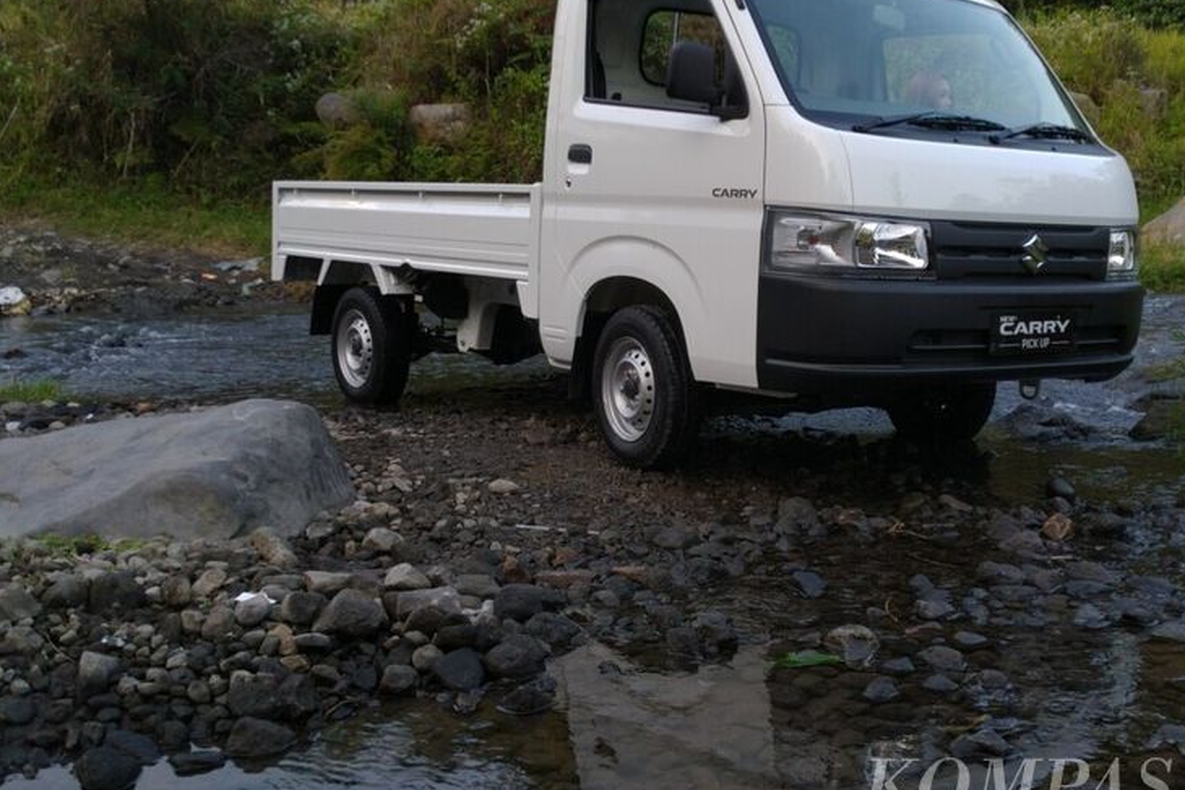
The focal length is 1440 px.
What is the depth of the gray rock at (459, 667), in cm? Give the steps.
Edges: (433, 669), (484, 669)
Physical size ≈ 15.6 cm
Apparent size = 484 - 433 = 51 px
Distance from the camera = focal length · physical size / apparent size = 1440 · 15.6 / 51 = 440.5 cm
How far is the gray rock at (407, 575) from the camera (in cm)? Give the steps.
Edges: (382, 581), (431, 581)
Physical size ≈ 16.5 cm
Apparent size = 431 - 382 = 49 px
Distance from the camera = focal length · physical size / apparent size = 1440 · 16.5 / 49 = 484.9 cm
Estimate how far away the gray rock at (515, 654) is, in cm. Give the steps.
Edges: (483, 656), (547, 656)
Physical size ≈ 19.5 cm
Apparent size = 547 - 483 = 64 px
Distance from the camera = focal length · physical size / apparent size = 1440 · 19.5 / 64 = 438.8 cm
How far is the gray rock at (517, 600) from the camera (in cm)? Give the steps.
Edges: (493, 602), (547, 602)
Physical size ≈ 18.1 cm
Apparent size = 547 - 493 = 54 px
Distance from the camera = focal length · physical size / apparent size = 1440 · 18.1 / 54 = 482.7 cm
